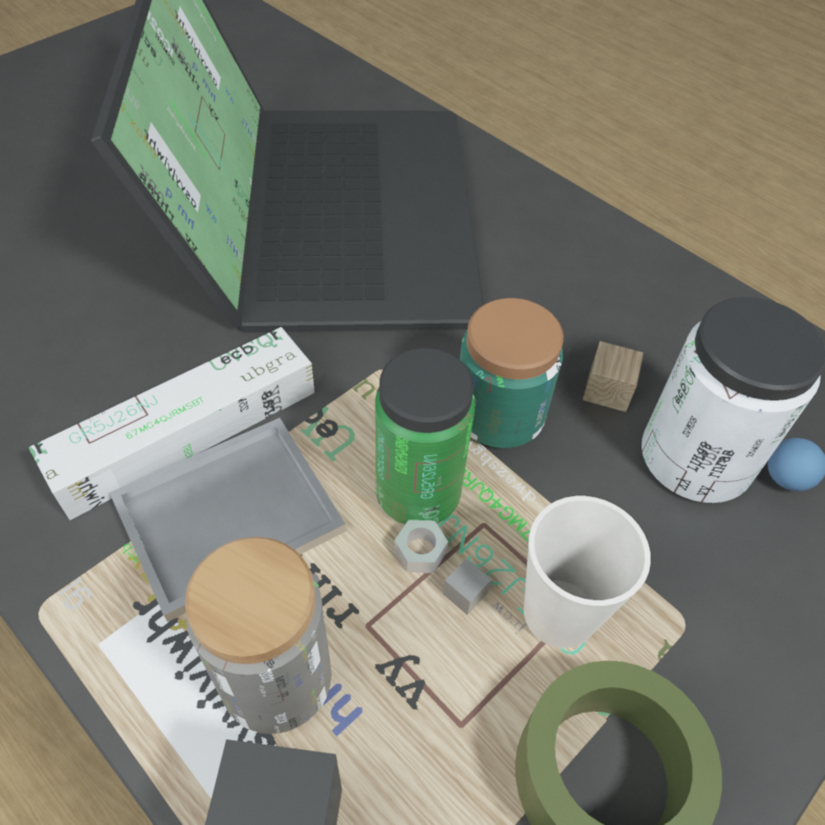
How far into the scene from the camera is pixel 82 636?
0.52 m

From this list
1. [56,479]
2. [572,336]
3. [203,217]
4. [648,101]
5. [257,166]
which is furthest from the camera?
[648,101]

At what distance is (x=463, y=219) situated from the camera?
0.77 metres

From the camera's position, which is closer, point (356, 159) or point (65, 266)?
point (65, 266)

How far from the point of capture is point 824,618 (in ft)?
1.79

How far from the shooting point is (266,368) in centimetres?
61.3

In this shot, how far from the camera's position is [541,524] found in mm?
482

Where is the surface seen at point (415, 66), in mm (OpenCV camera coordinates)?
(9, -1094, 2519)

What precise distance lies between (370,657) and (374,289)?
32.6cm

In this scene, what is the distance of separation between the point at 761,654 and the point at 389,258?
0.44m

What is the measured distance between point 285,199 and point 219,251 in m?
0.14

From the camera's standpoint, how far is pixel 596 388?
0.64 metres

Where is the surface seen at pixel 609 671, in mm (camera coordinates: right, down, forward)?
(116, 153, 471)

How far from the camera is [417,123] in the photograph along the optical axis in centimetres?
85.9

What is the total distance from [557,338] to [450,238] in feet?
0.76

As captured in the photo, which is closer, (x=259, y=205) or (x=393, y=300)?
(x=393, y=300)

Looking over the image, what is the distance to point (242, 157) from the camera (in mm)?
767
